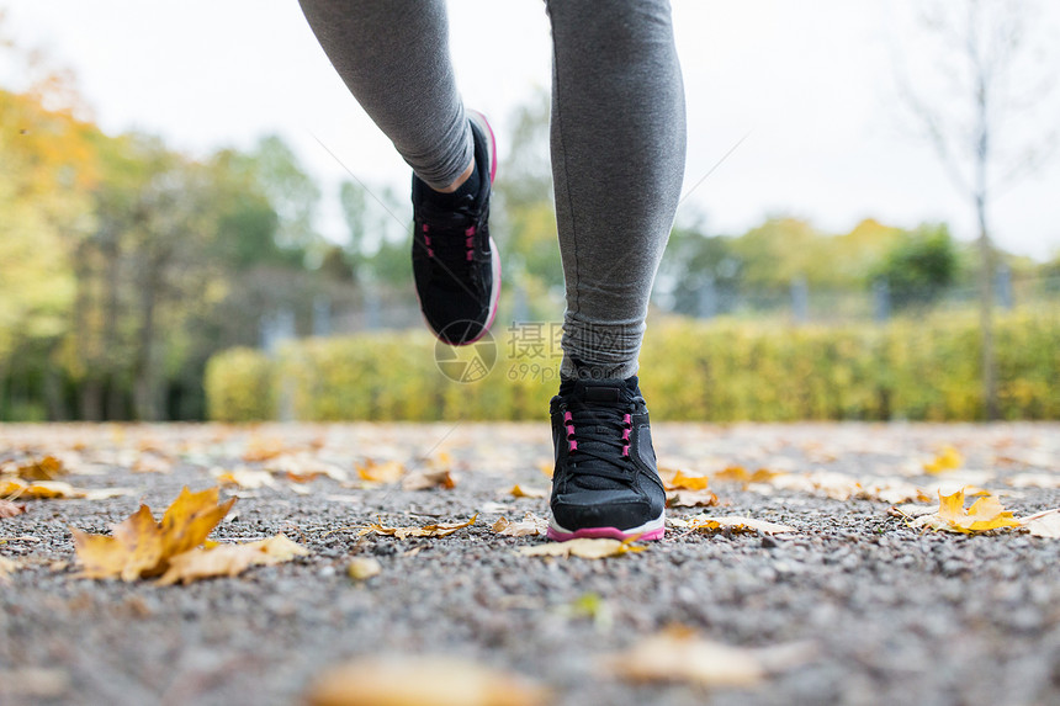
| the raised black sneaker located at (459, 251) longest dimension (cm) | 24.9 |
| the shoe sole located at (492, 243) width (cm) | 9.9 |
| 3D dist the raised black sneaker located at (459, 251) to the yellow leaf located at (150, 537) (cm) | 46.4 |
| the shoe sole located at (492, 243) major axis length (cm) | 24.6 |
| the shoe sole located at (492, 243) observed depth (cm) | 121.6 |
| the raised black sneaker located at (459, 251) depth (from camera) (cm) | 115.8 |
